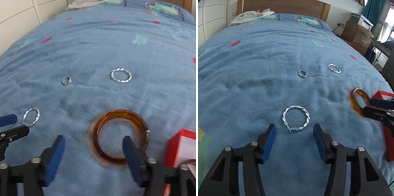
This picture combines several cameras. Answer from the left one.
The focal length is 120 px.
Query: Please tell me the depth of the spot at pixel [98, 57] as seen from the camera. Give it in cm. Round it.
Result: 27 cm, roughly.
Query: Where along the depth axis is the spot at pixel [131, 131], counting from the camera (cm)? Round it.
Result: Maybe 15 cm.
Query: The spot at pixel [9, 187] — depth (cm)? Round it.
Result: Maybe 4 cm.
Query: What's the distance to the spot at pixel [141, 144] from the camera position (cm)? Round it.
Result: Roughly 14 cm from the viewpoint.
